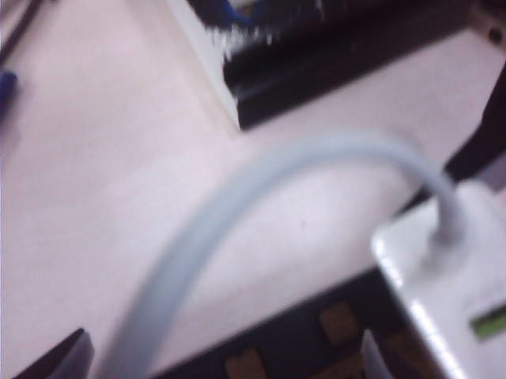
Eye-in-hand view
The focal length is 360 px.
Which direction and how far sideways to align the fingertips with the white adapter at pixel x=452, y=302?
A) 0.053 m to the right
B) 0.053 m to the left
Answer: A)
